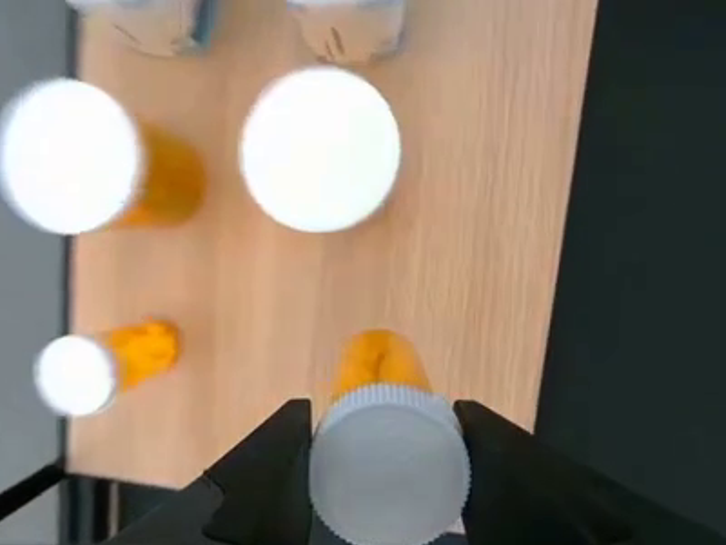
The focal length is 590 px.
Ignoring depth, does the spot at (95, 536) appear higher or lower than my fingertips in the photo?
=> lower
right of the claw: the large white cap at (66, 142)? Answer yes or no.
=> no
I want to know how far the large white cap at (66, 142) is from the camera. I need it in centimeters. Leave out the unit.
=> 17.2
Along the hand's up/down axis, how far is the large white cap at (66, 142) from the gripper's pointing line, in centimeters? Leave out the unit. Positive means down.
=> -4.9
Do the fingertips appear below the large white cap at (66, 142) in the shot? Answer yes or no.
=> yes
